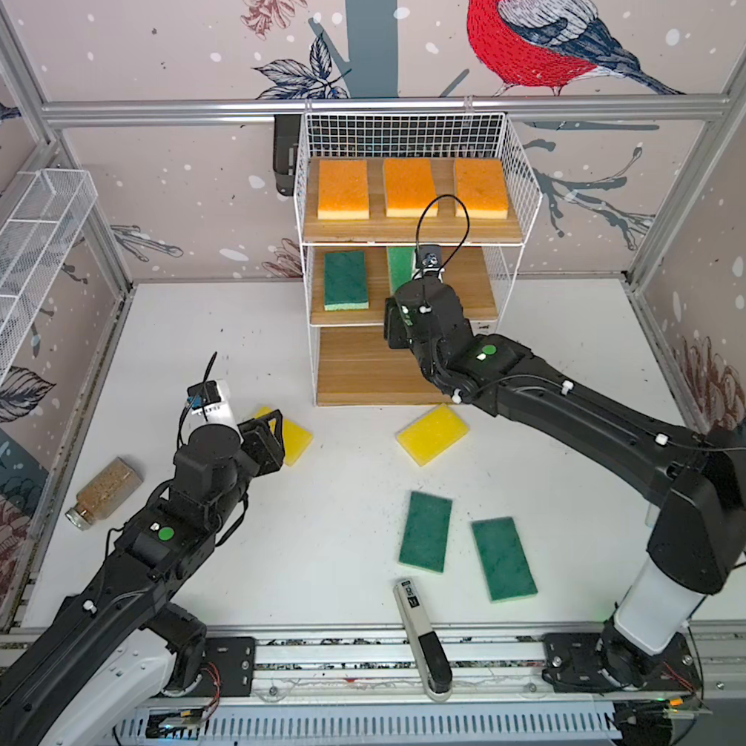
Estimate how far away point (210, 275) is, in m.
1.273
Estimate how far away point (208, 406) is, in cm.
68.3
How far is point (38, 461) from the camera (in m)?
0.959
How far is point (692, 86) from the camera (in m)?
0.938
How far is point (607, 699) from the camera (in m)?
0.724
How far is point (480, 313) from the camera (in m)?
0.841
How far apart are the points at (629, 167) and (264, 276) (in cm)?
80.9
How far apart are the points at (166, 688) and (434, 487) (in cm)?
48.3
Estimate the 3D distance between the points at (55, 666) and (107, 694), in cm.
13.2
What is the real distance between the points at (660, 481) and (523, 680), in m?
0.445
